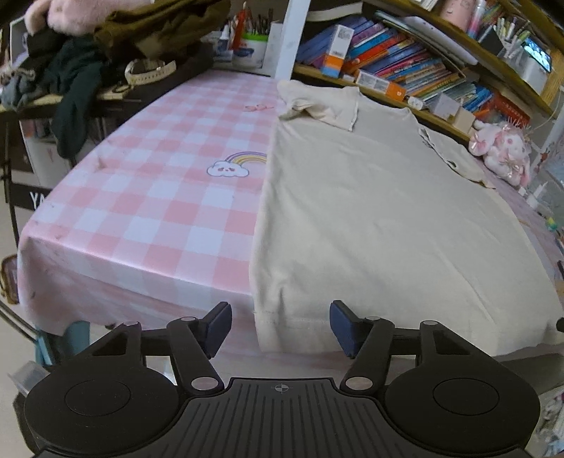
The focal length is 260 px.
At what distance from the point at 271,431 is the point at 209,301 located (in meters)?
0.138

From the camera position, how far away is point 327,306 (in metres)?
0.173

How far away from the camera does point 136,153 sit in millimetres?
243

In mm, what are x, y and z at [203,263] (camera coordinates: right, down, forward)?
(-55, 14, 176)

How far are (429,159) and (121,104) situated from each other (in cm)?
56.1

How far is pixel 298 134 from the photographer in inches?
13.40

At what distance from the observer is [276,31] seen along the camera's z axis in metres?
0.513

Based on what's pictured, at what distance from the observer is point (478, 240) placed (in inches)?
11.28

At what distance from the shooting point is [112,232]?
0.172 meters

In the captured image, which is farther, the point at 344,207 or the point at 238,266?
the point at 344,207

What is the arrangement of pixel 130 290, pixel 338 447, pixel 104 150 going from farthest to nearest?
pixel 104 150 > pixel 130 290 > pixel 338 447

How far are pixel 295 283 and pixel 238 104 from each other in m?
0.337

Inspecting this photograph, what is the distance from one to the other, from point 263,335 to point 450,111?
2.700 feet

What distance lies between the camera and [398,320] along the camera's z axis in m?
0.177

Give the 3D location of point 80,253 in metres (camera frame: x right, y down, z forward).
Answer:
(-0.152, 0.008, 0.154)

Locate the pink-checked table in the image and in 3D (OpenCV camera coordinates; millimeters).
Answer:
(148, 211), at (-110, -25, 194)

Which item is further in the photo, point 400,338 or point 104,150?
point 104,150

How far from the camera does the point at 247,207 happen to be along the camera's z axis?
22.4cm
